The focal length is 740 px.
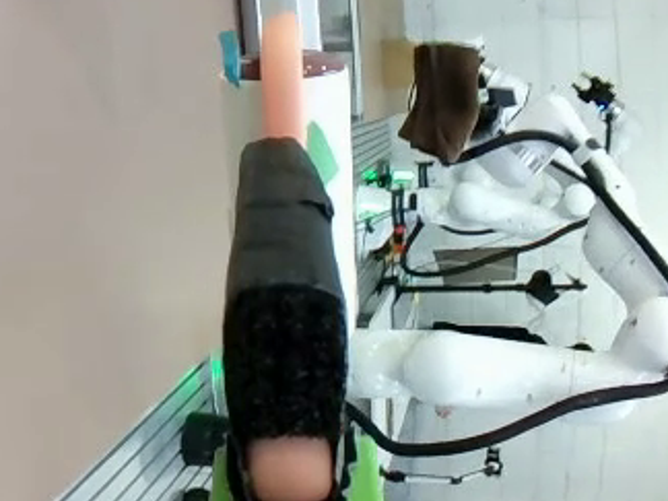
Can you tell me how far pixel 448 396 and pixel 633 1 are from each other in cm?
325.2

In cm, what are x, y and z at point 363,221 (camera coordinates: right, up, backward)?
(9.4, 9.0, -230.1)

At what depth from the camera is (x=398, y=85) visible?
10.124 feet

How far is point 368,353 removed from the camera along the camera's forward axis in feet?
3.779

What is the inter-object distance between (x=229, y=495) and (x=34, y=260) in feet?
1.226

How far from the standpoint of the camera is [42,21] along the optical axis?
1.480 ft

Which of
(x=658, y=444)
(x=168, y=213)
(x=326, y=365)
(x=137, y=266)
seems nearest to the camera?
(x=326, y=365)

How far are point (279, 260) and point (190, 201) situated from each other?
603 millimetres

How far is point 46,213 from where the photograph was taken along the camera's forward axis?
1.517 feet

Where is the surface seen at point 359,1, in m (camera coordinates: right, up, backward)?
(0.093, 0.821, -2.363)

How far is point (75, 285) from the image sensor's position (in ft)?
1.630

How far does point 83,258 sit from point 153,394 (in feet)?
0.536

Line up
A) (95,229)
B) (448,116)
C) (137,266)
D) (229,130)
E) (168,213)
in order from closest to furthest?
1. (95,229)
2. (137,266)
3. (168,213)
4. (229,130)
5. (448,116)

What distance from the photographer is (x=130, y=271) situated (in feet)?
1.907

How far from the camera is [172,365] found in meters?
0.656

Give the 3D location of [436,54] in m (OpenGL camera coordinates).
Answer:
(0.135, 0.256, -0.947)

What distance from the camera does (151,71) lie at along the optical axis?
613 mm

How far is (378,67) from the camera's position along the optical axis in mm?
2687

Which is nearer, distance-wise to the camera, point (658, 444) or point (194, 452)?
point (194, 452)

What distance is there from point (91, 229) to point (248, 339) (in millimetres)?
447

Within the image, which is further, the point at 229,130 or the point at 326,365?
the point at 229,130

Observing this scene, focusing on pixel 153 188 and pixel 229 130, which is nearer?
pixel 153 188

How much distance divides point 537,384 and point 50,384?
80.7 cm
